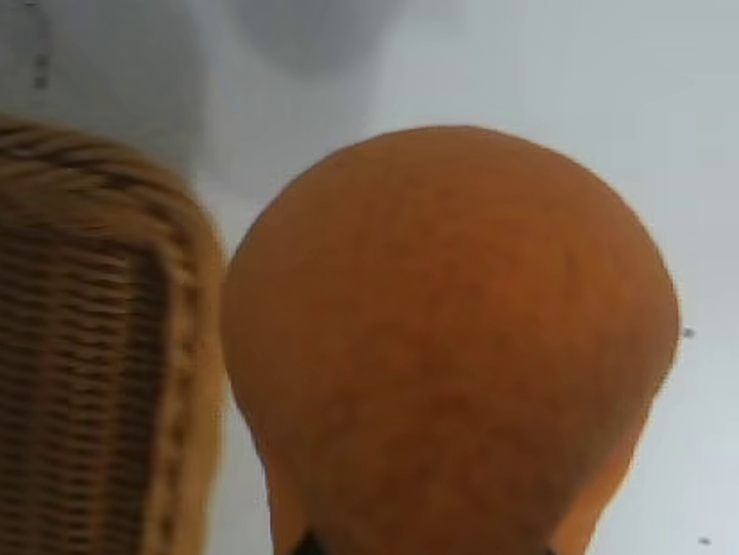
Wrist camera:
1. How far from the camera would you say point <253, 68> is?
The camera is separated from point <253, 68> by 30.5 cm.
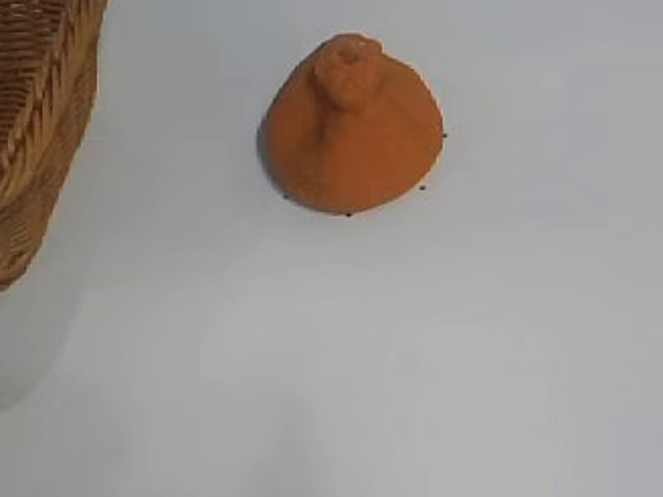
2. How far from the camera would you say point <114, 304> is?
The camera is separated from point <114, 304> by 45.4 cm.
